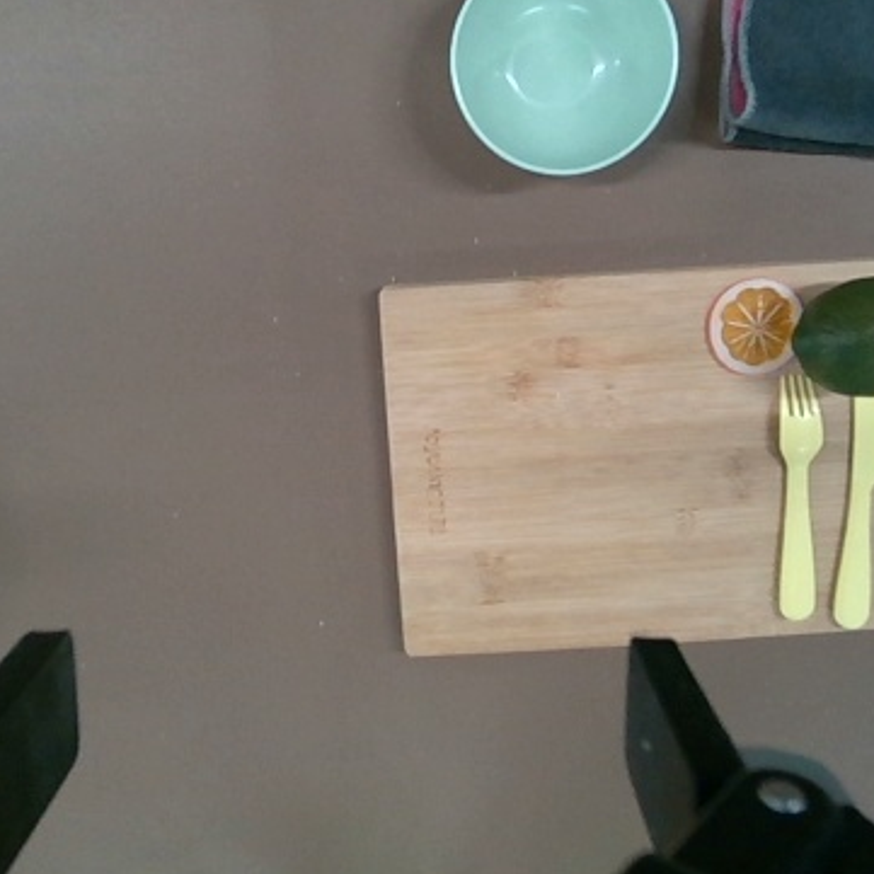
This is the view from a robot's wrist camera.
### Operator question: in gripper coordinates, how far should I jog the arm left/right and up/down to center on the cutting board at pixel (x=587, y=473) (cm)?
right: 11.5, down: 8.2

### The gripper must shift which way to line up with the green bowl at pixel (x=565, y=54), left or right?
right

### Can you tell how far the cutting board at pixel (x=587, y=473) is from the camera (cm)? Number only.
57.4

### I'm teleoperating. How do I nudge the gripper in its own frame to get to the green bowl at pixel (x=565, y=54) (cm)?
right: 9.5, up: 16.5, forward: 38.5

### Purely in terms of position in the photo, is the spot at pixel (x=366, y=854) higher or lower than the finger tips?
lower

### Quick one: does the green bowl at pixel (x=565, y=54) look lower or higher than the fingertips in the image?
higher

